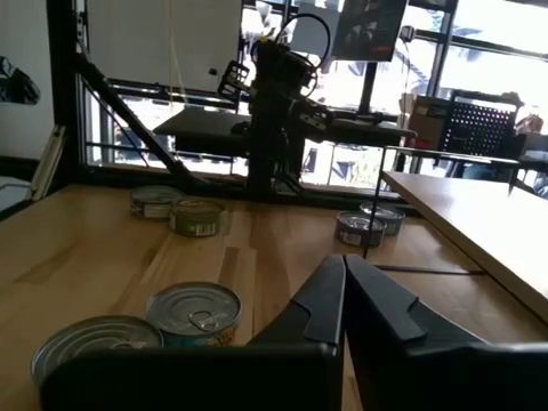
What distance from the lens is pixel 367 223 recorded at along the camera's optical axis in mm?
621

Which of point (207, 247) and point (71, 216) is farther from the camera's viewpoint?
point (71, 216)

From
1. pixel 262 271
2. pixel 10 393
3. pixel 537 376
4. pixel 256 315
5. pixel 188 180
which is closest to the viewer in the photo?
pixel 537 376

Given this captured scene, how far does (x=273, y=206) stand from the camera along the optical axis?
74.9 cm

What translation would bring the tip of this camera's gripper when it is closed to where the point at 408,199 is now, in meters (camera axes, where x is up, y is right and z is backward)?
(0.026, 0.128, -0.295)

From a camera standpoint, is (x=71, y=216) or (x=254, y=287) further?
(x=71, y=216)

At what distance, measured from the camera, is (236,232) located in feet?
1.992

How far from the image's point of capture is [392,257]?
1.884ft

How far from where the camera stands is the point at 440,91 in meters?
2.894

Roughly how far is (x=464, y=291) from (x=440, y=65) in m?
2.807

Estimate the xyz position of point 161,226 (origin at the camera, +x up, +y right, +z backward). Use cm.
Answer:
(-3.3, -17.2, -59.6)

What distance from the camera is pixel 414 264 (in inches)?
22.01

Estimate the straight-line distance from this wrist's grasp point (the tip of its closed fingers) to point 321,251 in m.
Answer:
0.467

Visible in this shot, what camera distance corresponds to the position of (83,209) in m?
0.629

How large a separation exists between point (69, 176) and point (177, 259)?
0.366 meters

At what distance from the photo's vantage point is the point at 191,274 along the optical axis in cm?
47.1

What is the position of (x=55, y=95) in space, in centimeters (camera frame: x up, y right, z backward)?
(19.5, -38.3, -69.4)

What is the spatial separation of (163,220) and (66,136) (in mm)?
268

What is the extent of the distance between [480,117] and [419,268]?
193.9 centimetres

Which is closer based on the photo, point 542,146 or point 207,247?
point 207,247

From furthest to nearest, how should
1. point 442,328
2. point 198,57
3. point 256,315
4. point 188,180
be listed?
point 198,57 > point 188,180 > point 256,315 > point 442,328

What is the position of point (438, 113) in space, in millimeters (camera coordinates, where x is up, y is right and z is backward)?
(541, 972, -2092)

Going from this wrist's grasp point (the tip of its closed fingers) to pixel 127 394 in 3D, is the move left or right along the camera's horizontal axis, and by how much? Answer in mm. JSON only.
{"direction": "left", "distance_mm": 36}

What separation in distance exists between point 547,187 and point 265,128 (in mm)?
2651

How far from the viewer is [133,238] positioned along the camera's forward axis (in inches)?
21.72

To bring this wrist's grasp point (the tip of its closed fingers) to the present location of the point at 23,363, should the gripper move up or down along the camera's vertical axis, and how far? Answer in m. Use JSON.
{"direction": "down", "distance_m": 0.108}

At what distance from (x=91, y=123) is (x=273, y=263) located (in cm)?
49.2
